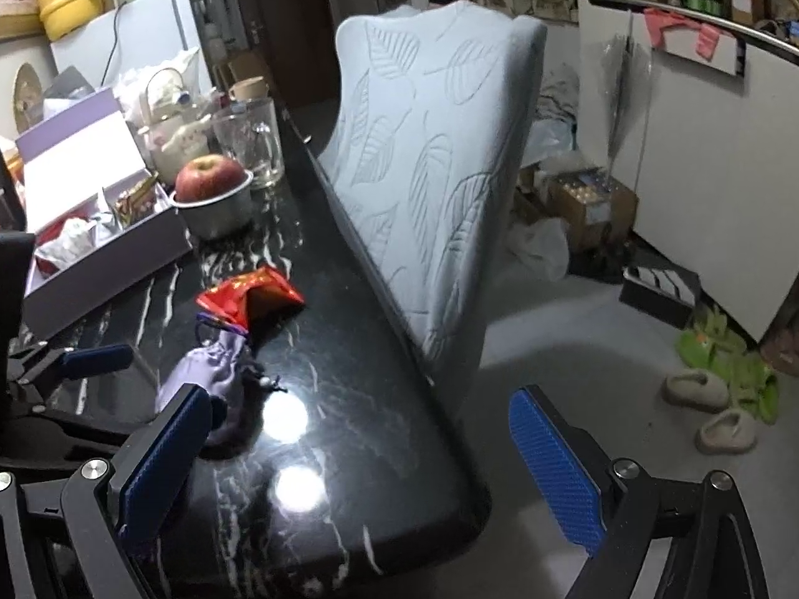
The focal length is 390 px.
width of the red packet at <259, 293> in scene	39 mm
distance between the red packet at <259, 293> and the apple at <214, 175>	158 mm
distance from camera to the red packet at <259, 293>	281 mm
